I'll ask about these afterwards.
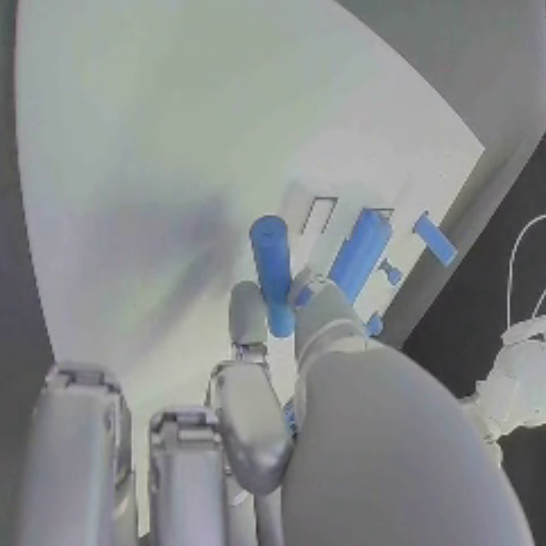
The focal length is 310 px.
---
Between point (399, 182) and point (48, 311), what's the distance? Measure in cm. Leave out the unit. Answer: 21.8
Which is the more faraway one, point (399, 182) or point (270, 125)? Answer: point (399, 182)
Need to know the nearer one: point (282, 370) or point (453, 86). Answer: point (453, 86)
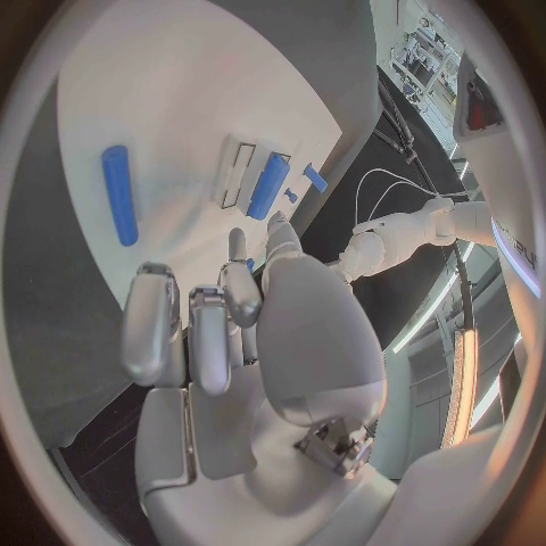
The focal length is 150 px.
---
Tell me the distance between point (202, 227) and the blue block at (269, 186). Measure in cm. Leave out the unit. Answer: 7.9
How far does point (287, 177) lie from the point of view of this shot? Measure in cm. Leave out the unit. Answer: 21.9
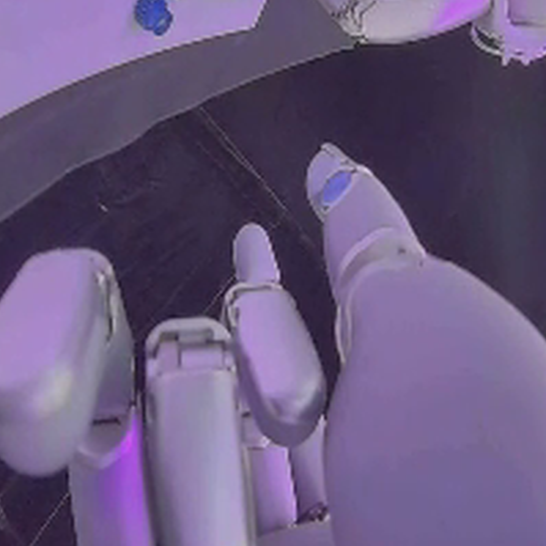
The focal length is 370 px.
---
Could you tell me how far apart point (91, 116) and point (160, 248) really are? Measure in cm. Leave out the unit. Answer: 52.2
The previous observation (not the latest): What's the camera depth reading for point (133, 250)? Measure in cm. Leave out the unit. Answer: 9.8
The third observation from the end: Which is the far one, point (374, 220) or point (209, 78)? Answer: point (374, 220)
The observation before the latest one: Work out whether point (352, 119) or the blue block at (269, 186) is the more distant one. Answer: point (352, 119)
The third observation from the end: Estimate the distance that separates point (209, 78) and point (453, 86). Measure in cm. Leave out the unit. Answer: 18.4
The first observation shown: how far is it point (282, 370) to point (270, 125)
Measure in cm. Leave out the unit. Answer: 19.1
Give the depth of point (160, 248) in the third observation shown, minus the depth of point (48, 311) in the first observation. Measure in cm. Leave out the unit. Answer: 68.9
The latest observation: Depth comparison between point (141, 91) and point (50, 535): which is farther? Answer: point (50, 535)
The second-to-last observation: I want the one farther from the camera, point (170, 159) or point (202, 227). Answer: point (202, 227)
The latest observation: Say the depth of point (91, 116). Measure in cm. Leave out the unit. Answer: 27.4
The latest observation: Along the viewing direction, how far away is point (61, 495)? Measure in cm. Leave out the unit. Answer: 60.3
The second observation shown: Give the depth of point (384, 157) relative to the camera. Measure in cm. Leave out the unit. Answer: 50.0
